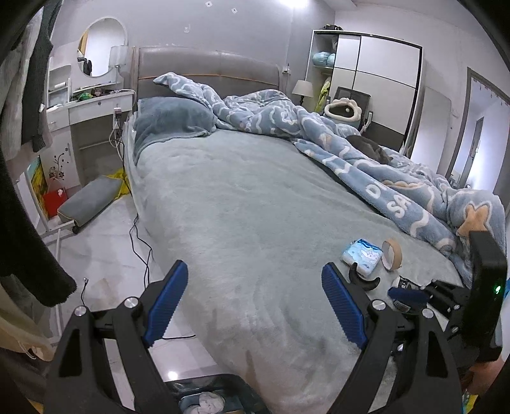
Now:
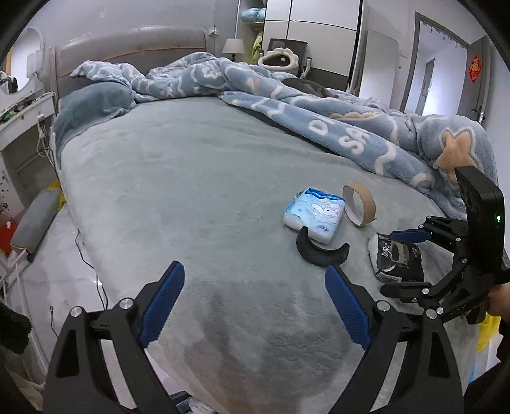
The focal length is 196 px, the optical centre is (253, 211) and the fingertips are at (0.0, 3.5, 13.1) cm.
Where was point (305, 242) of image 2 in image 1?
[354, 273]
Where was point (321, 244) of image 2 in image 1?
[362, 276]
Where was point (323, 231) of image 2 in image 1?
[365, 268]
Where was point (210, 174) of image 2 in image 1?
[293, 214]
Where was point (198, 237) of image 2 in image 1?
[286, 256]
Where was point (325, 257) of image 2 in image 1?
[363, 284]
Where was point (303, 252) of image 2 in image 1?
[352, 278]
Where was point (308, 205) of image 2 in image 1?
[358, 250]
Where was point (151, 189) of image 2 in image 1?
[249, 215]
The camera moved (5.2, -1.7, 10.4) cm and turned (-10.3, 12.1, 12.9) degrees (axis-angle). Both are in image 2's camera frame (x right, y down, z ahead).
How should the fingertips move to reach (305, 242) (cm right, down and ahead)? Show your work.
Match in image 1: (354, 273)
Lens distortion: too large to triangulate
Estimated depth ≈ 17.3 cm
Right of the camera ≈ 4.8 cm
Down from the camera ≈ 2.9 cm
Offset = (right, down, depth) − fingertips = (4.8, 2.9, 17.3) − (0.0, 3.5, 13.1) = (4.8, -0.6, 4.2) cm
Between the fingers? no
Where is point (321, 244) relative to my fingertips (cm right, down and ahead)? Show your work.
Match in image 1: (362, 276)
Lens distortion: too large to triangulate
Estimated depth ≈ 19.2 cm
Right of the camera ≈ 7.0 cm
Down from the camera ≈ 3.4 cm
Offset = (right, down, depth) − fingertips = (7.0, 3.4, 19.2) − (0.0, 3.5, 13.1) = (7.0, -0.1, 6.1) cm
Between the fingers? no
